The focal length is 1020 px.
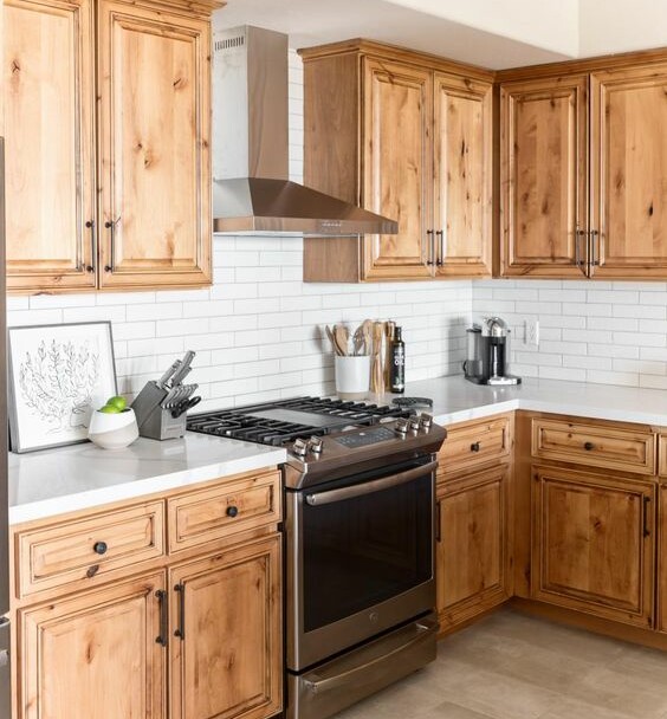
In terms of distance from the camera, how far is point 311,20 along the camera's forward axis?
369 cm

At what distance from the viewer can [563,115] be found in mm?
4520

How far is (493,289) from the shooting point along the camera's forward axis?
517 centimetres

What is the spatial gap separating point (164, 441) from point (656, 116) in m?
2.47

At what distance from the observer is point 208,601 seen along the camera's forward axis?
3.09 meters

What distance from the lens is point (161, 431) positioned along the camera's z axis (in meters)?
3.38

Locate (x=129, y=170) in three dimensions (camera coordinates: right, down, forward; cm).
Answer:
(-63, -58, 315)

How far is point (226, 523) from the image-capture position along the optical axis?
122 inches

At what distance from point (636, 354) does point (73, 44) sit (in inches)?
115

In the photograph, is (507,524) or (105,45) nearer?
(105,45)

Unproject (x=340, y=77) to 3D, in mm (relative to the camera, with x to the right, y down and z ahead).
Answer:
(26, -1124, 4066)

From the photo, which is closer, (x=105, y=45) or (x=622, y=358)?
(x=105, y=45)

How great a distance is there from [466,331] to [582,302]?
573mm

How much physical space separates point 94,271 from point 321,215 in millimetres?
928

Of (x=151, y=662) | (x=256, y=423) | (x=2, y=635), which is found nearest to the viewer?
(x=2, y=635)

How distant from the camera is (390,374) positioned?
4.52 m

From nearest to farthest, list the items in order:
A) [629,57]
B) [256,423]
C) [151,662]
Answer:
[151,662], [256,423], [629,57]

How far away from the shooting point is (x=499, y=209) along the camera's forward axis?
477 cm

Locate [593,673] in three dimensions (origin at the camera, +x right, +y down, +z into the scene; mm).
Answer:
(1001, 1210, 3932)

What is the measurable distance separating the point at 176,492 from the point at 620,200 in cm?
246

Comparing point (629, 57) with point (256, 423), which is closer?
point (256, 423)

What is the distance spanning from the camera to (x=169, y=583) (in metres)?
2.97

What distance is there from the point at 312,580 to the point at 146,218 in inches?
50.7
